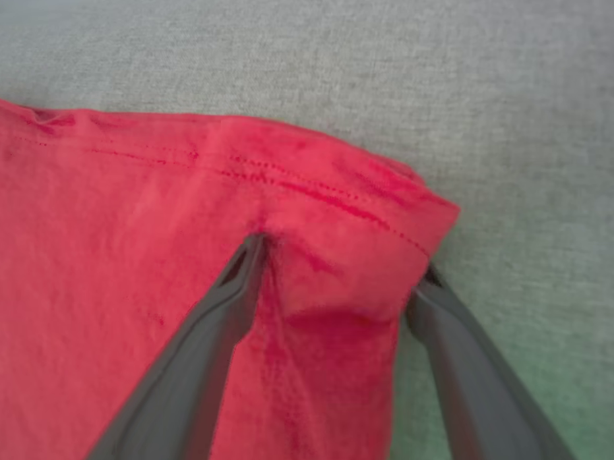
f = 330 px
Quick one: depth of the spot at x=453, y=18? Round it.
10 cm
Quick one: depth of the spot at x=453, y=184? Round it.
9 cm
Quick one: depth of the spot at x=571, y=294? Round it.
8 cm
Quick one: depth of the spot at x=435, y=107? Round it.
10 cm
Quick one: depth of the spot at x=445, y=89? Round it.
10 cm
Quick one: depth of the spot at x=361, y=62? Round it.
11 cm
